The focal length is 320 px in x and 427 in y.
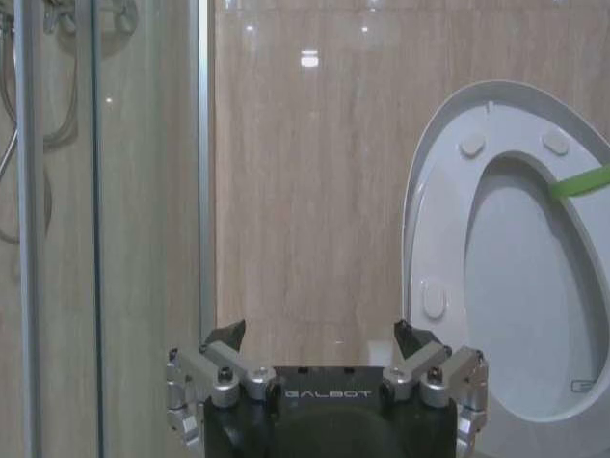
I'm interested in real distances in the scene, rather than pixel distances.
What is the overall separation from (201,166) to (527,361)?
0.678m

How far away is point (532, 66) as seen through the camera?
769 millimetres

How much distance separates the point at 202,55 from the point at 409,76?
1.630ft

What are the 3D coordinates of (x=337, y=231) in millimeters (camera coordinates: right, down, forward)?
(77, 5, 761)

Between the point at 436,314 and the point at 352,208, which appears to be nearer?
the point at 436,314

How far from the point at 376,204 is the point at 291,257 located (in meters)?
0.228

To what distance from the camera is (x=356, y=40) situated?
0.776m

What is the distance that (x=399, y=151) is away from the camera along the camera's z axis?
771mm

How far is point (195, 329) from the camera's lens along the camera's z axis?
70.4cm

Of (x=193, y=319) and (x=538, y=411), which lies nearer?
(x=538, y=411)

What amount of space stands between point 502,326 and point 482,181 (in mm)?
178

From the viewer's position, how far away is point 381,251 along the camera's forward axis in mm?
761

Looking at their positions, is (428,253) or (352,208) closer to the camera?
(428,253)

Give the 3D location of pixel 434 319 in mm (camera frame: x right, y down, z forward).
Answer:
(178, 94, 432)

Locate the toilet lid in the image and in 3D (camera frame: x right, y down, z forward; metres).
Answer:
(450,229), at (0.221, 0.000, 0.476)

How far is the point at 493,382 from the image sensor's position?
484mm

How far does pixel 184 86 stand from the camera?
0.676 m

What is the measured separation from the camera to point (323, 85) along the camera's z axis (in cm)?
77.2
